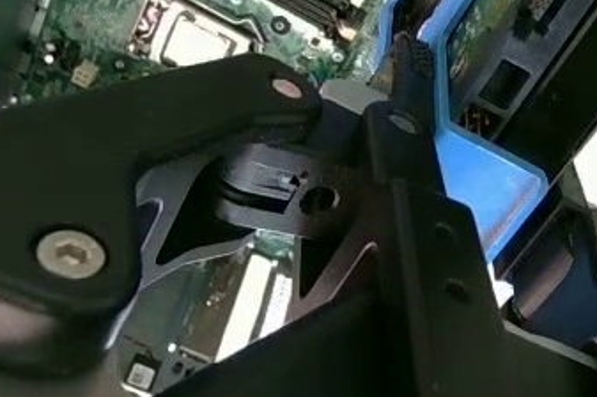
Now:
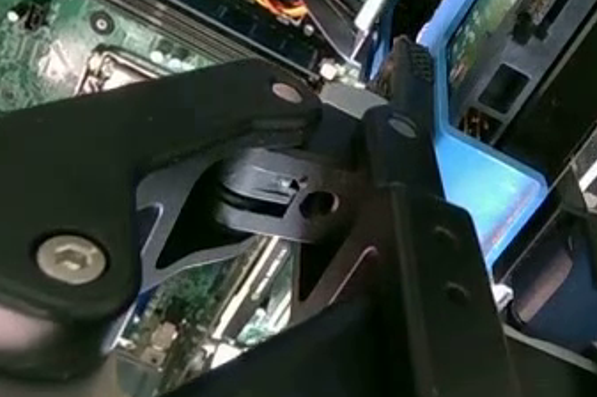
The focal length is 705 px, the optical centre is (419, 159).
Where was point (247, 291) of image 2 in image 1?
hidden
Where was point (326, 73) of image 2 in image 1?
[356, 1]
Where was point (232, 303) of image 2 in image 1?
hidden
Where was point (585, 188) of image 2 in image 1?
hidden
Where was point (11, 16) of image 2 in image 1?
out of view
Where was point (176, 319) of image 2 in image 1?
hidden
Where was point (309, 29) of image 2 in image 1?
out of view
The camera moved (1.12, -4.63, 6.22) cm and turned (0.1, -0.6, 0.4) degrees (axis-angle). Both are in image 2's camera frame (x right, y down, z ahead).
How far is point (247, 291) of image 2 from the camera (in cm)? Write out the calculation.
In image 1: hidden, so can't triangulate
Depth by eye: about 33.5 cm
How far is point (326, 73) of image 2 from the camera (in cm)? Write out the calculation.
In image 1: (356, 1)
Lens distortion: small
Without the rotation = (356, 1) rotated by (-0.1, 0.6, -0.4) degrees = (362, 3)
Disparity in y = 3 - 73 = -70 px
Pixels from centre = 3 - 159 = -156 px
Depth = (focal length * move down - pixels from centre * move ahead) / disparity = (705 * (-4.63) - (-156) * 6.22) / (-70) = (-3264.15 - (-970.32)) / (-70) = -2293.83 / (-70) = 32.8 cm
